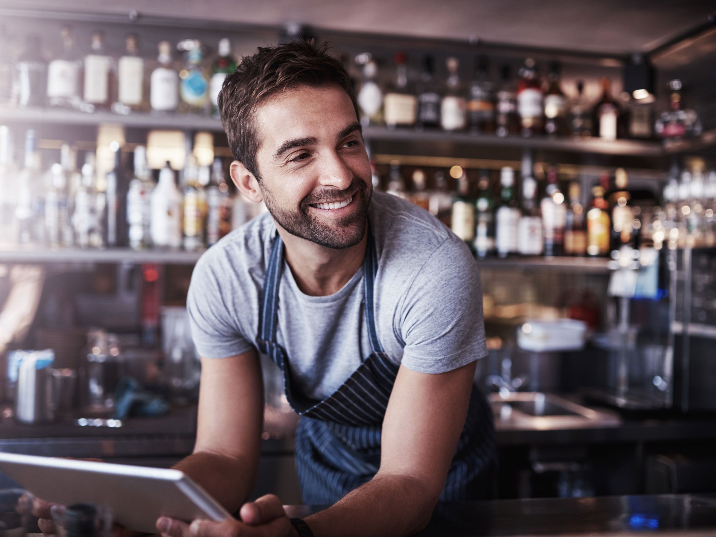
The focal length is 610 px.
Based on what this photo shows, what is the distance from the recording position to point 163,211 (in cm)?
187

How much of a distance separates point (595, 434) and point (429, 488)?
1.08 metres

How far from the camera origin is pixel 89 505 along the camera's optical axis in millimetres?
619

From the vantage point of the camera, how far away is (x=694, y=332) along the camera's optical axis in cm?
200

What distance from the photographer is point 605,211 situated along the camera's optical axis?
219cm

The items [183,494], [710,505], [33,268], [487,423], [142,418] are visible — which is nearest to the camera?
[183,494]

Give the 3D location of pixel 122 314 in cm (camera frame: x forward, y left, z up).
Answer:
(307, 117, -23)

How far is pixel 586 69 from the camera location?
2.19m

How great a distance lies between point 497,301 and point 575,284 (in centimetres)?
40

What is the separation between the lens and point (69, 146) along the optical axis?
83.8 inches

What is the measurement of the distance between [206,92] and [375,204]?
1078 millimetres

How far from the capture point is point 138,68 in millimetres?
1886

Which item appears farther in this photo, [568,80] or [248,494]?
[568,80]

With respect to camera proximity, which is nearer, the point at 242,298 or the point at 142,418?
the point at 242,298

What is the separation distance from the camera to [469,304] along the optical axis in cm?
93

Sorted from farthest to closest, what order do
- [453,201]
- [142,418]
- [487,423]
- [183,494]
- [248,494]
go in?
[453,201] > [142,418] > [487,423] > [248,494] > [183,494]

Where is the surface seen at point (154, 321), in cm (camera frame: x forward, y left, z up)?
(307, 101, -26)

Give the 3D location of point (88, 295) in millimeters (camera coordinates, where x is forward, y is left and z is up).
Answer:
(3032, 1320, -133)

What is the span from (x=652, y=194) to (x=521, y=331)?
26.4 inches

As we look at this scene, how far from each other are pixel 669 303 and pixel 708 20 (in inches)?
35.1

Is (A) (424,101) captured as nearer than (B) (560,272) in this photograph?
Yes

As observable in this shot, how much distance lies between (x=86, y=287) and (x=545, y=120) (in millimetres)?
2260

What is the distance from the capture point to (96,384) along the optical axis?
6.12ft
